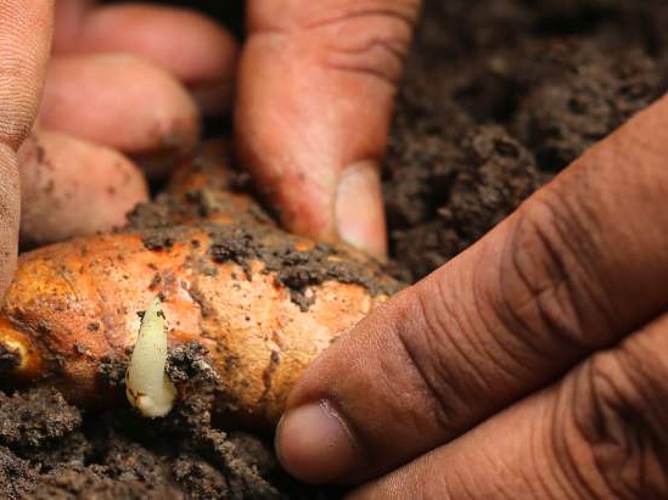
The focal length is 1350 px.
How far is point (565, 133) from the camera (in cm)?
19.8
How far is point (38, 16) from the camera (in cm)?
16.8
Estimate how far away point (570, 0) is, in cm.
23.6
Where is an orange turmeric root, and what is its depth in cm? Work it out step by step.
Pixel: (197, 288)
Endpoints: (0, 314), (394, 281)
Size in the image = √((394 − 0)² + (314 − 281)²) = 395 px
Real size ≈ 5.1 cm
Distance = focal length × real size ÷ size in the image = 1350 × 5.1 ÷ 395 = 17.4 cm
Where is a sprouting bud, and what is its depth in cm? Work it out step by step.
Pixel: (150, 366)
Endpoints: (150, 417), (155, 296)
Size in the image = √((155 − 150)² + (417 − 296)²) = 121 px
Real size ≈ 1.5 cm
Distance = focal length × real size ÷ size in the image = 1350 × 1.5 ÷ 121 = 16.7 cm
